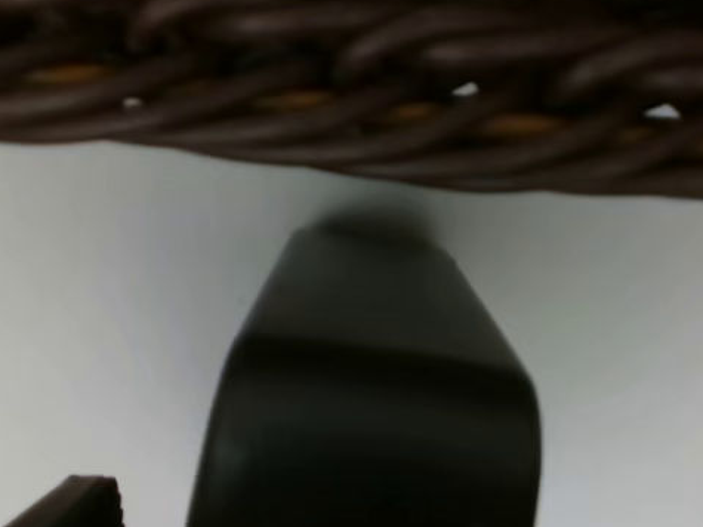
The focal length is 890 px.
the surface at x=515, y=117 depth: 8 cm
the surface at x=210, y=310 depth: 18 cm
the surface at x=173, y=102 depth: 8 cm
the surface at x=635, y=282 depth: 18 cm
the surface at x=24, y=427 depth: 19 cm
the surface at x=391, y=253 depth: 16 cm
